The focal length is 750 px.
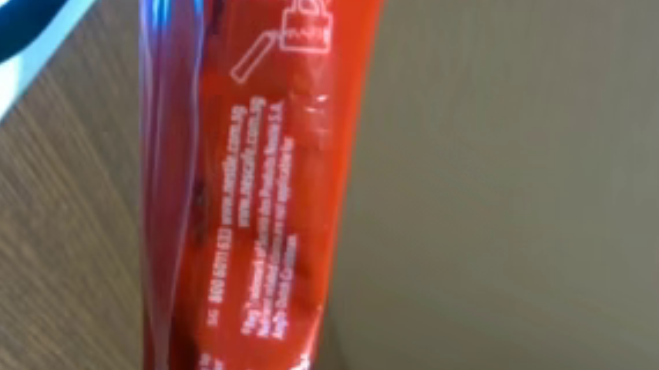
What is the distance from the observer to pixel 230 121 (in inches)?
2.77

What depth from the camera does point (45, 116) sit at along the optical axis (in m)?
0.205

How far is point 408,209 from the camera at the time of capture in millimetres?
391

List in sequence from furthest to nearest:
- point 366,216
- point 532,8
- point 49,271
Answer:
point 366,216
point 532,8
point 49,271

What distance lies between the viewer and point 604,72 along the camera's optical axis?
283 mm

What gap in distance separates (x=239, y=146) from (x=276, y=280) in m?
0.014

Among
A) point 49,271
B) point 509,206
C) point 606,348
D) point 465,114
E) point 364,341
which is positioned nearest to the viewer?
point 49,271

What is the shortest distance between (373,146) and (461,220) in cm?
6.1

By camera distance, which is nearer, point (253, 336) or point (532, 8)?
point (253, 336)

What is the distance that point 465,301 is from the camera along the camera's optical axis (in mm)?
451

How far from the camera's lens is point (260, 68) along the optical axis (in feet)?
0.229

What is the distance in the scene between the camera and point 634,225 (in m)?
0.346

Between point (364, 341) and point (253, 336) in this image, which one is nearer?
point (253, 336)

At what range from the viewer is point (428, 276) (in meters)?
0.439

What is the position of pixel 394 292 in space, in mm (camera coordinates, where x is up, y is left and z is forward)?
(-67, -38, 470)

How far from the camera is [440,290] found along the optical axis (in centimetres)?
44.8

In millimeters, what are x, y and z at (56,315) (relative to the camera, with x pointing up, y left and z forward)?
(-41, 87, 226)

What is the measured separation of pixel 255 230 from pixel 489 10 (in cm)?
22.0

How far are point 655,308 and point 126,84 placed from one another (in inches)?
11.29

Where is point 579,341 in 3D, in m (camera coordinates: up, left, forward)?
(-0.089, -0.138, 0.443)

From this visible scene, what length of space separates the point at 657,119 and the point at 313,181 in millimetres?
250

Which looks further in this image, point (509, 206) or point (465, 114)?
point (509, 206)
